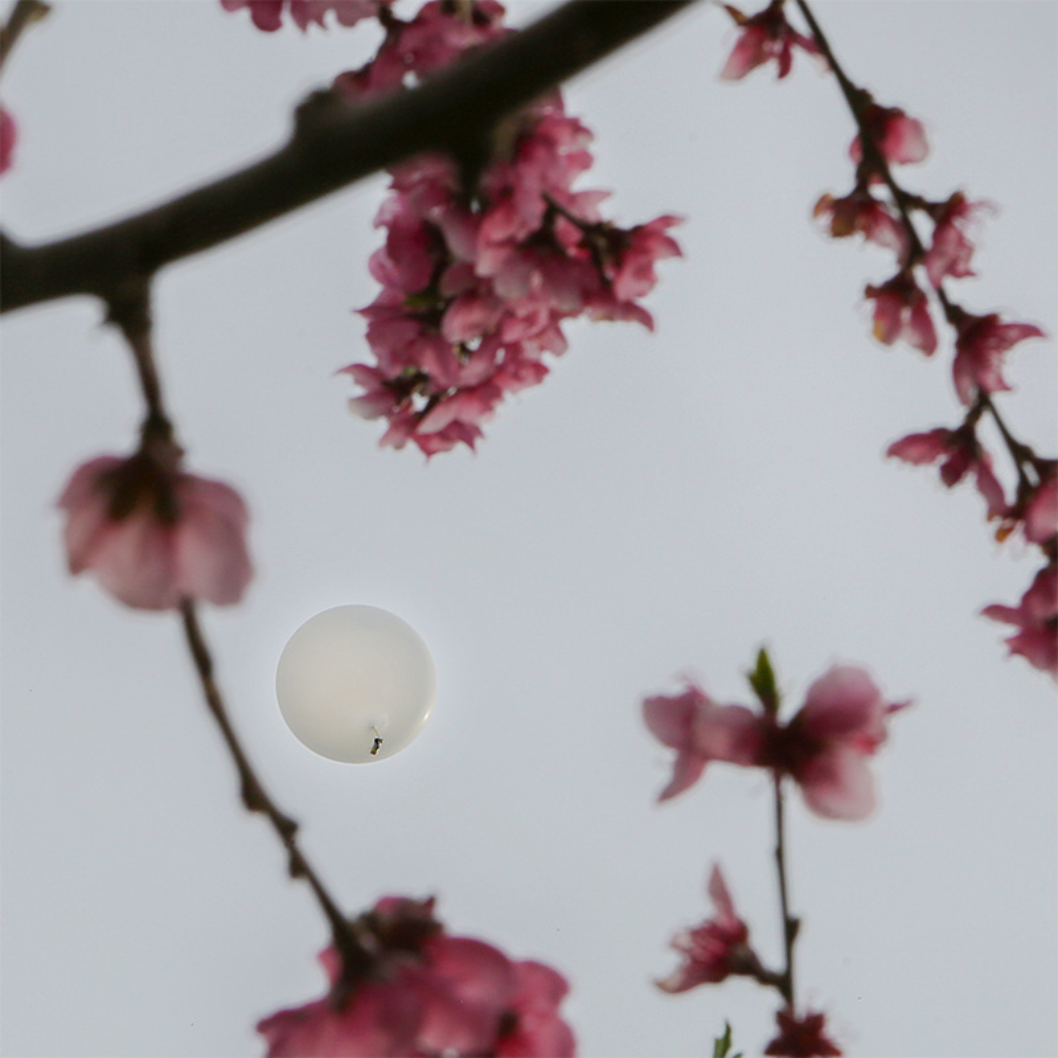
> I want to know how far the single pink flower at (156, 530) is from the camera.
0.219 meters.
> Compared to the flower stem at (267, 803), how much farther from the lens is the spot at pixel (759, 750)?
0.075 meters.
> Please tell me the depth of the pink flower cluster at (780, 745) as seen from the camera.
0.270 meters.
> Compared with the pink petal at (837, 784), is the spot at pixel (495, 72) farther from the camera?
Nope.
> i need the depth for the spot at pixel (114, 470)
0.215 meters.
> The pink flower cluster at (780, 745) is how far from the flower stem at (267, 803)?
0.115 meters.
